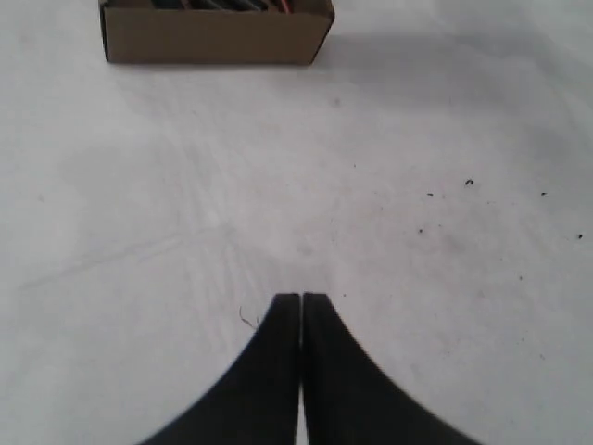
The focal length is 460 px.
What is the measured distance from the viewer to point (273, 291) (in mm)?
284

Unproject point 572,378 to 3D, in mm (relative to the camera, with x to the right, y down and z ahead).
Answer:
(191, 122, 321)

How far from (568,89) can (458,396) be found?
332 millimetres

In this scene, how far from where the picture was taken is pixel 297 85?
1.171 feet

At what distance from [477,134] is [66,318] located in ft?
1.103

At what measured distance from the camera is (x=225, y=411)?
6.7cm

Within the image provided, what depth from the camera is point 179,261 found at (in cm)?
27.4

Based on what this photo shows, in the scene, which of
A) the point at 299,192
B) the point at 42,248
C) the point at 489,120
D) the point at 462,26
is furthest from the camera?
the point at 462,26

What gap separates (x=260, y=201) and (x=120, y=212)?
0.087 meters

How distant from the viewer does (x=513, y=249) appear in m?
0.354

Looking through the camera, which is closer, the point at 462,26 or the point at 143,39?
the point at 143,39

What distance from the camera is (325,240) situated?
0.309 metres

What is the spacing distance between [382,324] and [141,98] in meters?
0.220

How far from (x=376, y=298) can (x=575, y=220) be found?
0.204 meters

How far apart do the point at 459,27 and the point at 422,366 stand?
1.061 feet

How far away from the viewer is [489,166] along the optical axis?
1.255 feet

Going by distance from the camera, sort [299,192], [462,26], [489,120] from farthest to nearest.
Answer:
[462,26] → [489,120] → [299,192]

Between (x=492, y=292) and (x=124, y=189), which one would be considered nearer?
(x=124, y=189)

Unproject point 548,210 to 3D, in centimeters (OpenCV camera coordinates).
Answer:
(20.8, 0.7, 38.1)

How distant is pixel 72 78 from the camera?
302 mm

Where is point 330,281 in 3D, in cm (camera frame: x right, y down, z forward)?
(2.2, 5.1, 29.8)

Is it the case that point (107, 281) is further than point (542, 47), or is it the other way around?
point (542, 47)

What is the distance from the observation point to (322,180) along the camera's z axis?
1.077ft
